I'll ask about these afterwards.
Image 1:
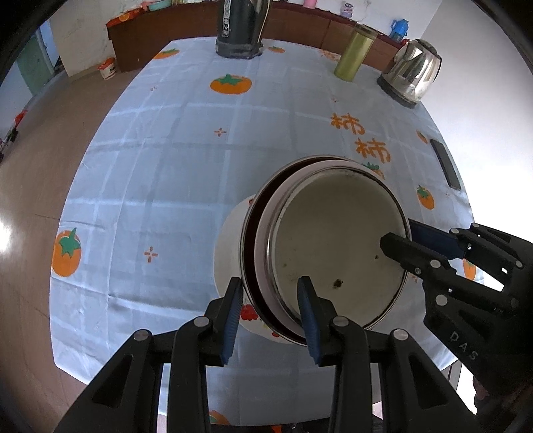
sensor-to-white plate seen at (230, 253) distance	21.2 cm
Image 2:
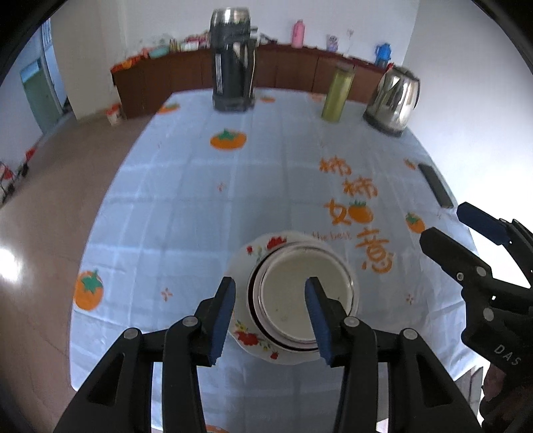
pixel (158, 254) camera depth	30.8 cm
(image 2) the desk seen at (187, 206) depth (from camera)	35.9 cm
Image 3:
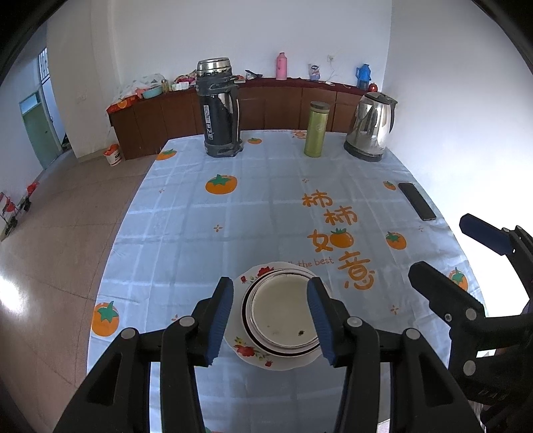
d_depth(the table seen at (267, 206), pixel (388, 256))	9.2 cm
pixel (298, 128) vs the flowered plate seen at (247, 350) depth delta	195.2 cm
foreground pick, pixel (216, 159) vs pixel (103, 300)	pixel (103, 300)
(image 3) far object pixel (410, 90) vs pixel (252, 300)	pixel (410, 90)
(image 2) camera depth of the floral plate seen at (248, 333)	22.6 cm
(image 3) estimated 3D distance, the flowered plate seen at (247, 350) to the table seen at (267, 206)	33.2 cm
